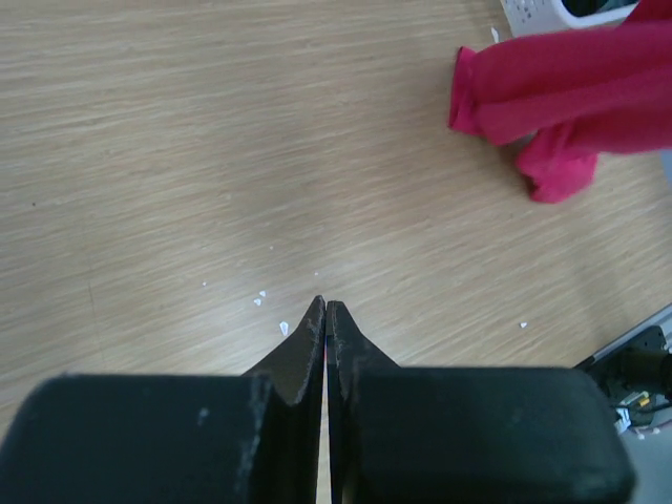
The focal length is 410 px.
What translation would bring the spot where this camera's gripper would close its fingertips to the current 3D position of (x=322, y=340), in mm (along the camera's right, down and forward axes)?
(0, 4, -45)

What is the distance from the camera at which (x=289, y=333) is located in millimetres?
456

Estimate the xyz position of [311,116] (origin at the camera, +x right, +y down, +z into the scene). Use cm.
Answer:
(-3.1, -16.5, 49.3)

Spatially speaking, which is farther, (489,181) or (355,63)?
(489,181)

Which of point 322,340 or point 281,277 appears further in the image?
point 281,277

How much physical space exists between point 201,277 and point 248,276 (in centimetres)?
4.9

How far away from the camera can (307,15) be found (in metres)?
0.505

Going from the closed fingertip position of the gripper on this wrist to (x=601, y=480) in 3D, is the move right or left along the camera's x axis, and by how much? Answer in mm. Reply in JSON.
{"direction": "right", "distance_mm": 22}

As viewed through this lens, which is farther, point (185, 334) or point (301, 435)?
point (185, 334)

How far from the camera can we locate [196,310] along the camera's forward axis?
423mm

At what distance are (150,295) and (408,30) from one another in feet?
1.552

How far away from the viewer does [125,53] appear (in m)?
0.422

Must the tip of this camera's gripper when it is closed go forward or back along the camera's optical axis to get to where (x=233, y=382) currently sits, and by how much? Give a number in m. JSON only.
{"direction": "back", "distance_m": 0.115}

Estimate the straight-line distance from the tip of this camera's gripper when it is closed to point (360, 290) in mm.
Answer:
347

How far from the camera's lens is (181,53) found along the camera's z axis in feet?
1.453

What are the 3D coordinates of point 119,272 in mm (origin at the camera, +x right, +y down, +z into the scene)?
(-213, 18, 400)

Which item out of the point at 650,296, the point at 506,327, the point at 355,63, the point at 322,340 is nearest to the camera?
the point at 322,340

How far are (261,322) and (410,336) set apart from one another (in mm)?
186

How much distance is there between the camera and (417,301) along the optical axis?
0.521 m

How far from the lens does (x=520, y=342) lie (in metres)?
0.578

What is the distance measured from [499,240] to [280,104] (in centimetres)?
34.9

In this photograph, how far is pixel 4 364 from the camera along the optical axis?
14.11 inches

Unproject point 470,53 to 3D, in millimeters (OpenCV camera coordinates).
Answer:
(189, -284, 578)

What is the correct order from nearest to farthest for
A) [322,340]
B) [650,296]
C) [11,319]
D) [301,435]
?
[301,435]
[322,340]
[11,319]
[650,296]

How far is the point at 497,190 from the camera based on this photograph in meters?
0.590

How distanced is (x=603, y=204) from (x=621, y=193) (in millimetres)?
52

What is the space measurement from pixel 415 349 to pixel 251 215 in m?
0.257
